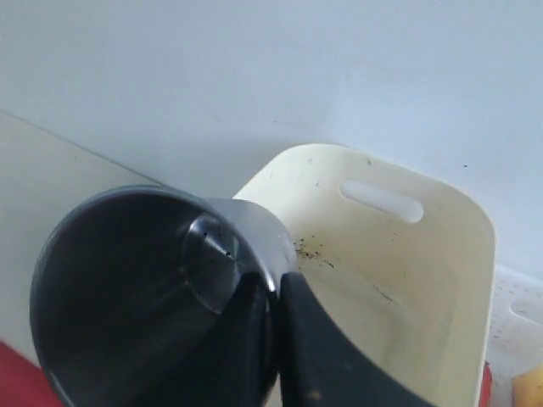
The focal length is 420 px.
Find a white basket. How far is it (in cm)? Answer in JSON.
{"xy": [404, 283], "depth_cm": 40.6}
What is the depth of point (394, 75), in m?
0.32
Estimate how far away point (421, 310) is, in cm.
39.0
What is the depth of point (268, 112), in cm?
40.1
